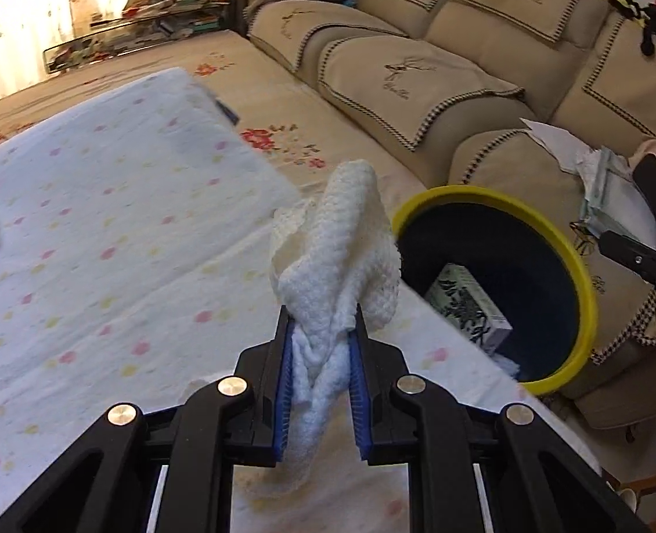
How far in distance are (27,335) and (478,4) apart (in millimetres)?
1723

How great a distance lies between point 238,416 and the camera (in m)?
0.073

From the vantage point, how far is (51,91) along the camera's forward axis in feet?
4.476

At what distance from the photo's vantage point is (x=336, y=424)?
16.8cm

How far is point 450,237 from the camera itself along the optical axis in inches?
15.25

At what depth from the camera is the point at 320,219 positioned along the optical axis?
0.397ft

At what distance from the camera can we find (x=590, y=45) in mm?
858

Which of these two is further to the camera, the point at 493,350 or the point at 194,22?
the point at 194,22

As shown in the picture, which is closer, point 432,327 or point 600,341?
point 432,327

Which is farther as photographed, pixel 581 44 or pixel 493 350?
pixel 581 44

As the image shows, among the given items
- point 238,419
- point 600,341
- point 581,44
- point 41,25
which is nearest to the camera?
point 238,419

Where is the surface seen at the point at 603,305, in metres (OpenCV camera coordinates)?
(0.622, 0.104, 0.629)

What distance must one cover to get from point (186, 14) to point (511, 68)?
196.1 cm

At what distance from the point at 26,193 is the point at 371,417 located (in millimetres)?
317

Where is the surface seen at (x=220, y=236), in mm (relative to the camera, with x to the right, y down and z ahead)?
(-71, -20, 229)

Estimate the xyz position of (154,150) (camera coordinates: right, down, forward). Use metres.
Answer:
(-0.148, -0.097, 0.267)

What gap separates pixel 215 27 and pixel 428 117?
5.779ft

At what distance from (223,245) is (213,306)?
0.046 m

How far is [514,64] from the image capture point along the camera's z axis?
1080 millimetres

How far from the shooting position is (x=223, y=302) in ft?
0.658

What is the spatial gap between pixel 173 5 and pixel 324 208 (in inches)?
97.49

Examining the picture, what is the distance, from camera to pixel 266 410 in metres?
0.074

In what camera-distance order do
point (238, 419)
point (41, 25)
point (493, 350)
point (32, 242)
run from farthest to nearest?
point (41, 25), point (493, 350), point (32, 242), point (238, 419)
